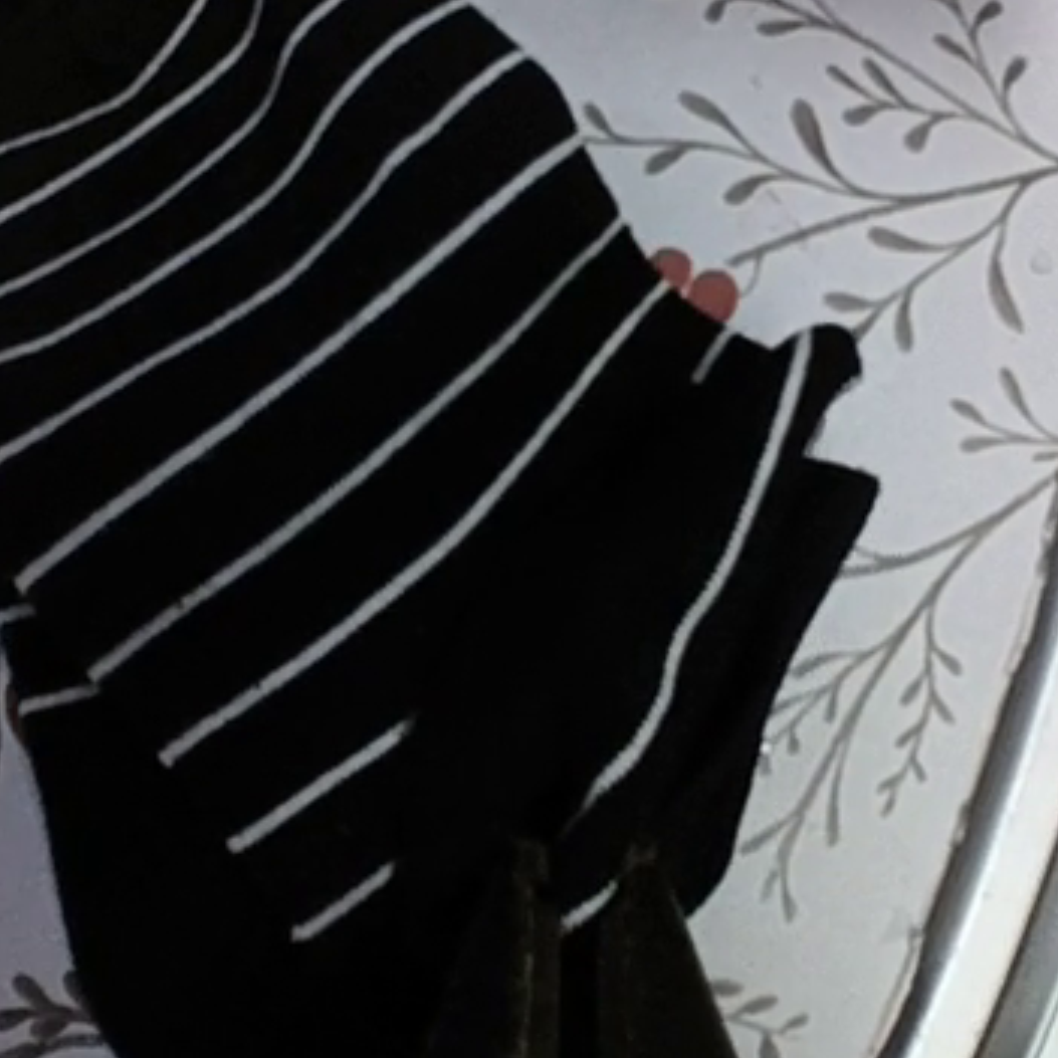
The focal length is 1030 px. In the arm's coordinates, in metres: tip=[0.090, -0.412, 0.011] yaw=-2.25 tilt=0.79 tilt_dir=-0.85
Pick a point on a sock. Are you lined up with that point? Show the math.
Sock: at (272, 327)
Where the gripper would land if lowered vertically: (567, 890)
Offset right in the picture ≈ -0.034 m
Offset up in the picture ≈ 0.059 m
Picture right, in the arm's axes = (cos(yaw), sin(yaw)) = (cos(-2.25), sin(-2.25)) = (-0.628, -0.778)
Picture up, in the arm's axes = (-sin(yaw), cos(yaw)) = (0.778, -0.628)
Move = offset right × picture right + offset up × picture up = -0.034 × (-0.628, -0.778) + 0.059 × (0.778, -0.628) = (0.067, -0.011) m
Goal = tip + move = (0.090, -0.412) + (0.067, -0.011) = (0.157, -0.423) m
Distance to move = √(0.067² + (-0.011)²) = 0.068 m
Lined up (within 0.02 m)? 0.068 ≥ 0.02, so no
